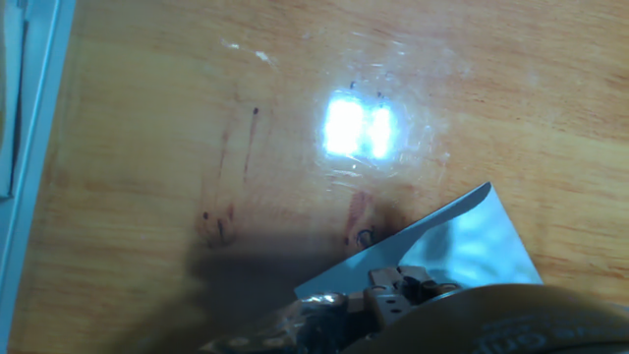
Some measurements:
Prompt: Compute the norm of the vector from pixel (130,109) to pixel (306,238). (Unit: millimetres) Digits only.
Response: 141

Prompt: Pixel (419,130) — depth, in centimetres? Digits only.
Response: 30

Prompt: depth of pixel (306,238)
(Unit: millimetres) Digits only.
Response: 293

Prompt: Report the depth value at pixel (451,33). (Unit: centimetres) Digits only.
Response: 30

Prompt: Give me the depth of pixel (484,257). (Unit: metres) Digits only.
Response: 0.29

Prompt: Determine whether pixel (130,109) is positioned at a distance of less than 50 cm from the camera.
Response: yes

